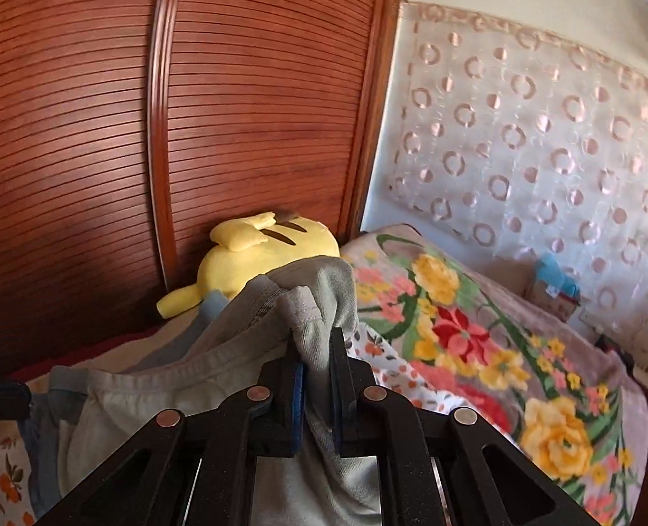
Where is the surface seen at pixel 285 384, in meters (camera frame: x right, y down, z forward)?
(-0.011, 0.036, 0.082)

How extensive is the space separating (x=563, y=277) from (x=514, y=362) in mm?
984

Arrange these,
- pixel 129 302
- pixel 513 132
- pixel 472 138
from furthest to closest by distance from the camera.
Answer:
1. pixel 472 138
2. pixel 513 132
3. pixel 129 302

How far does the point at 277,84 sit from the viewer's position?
2.240 ft

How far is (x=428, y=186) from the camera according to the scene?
1783mm

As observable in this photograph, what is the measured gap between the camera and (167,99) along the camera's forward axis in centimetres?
50.8

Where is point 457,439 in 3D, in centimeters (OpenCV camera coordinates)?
(3.6, 4.6, 6.2)

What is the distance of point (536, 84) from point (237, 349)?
1832 millimetres

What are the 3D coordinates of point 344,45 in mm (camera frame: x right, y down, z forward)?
(73, -695, 751)

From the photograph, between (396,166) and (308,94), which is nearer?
(308,94)

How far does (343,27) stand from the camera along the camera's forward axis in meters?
0.707

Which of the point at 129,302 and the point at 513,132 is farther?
the point at 513,132

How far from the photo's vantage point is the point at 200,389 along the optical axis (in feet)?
0.450

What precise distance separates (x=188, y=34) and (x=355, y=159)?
74.3cm

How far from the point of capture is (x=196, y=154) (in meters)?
0.631

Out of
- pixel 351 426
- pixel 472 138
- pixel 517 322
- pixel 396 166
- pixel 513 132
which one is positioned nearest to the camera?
pixel 351 426

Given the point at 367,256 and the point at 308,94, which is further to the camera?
the point at 367,256

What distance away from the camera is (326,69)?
76.1cm

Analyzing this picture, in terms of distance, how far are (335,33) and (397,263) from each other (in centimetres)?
78.6

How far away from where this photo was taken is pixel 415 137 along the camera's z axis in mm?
1730

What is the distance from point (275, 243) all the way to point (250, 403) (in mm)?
622

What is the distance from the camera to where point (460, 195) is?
5.394 ft

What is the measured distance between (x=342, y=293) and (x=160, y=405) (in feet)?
0.412
